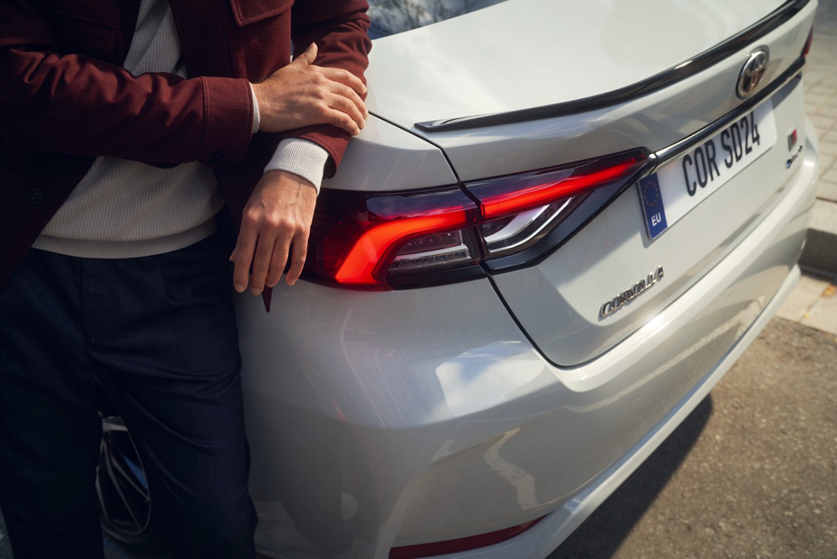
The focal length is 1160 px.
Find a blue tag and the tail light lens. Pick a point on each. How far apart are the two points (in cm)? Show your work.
Blue tag: pixel (653, 205), depth ≈ 189.6 cm
Tail light lens: pixel (459, 224), depth ≈ 171.1 cm
Gap in the image plane ≈ 32.7 cm
Depth gap = 189.6 - 171.1 = 18.5 cm
Distance = √(gap in the image plane² + depth gap²) = √(32.7² + 18.5²) = 37.6 cm
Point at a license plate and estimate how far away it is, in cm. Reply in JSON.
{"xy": [705, 169], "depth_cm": 199.8}
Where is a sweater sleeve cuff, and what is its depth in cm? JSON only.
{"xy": [299, 160], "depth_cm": 168.4}
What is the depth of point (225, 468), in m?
1.853
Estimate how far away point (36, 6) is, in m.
1.579
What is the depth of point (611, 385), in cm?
185.7
